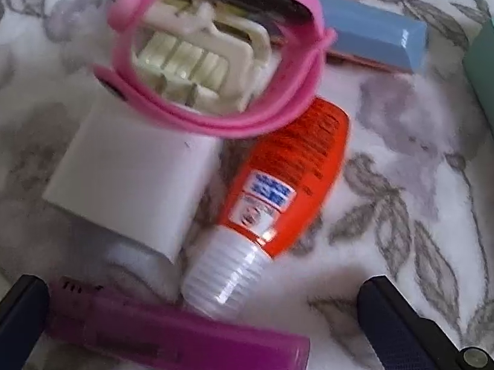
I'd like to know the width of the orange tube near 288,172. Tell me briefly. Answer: Width-wise, the orange tube near 288,172 comes in at 2.5 centimetres.
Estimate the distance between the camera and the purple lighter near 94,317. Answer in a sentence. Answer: The purple lighter near 94,317 is at a depth of 10.3 centimetres.
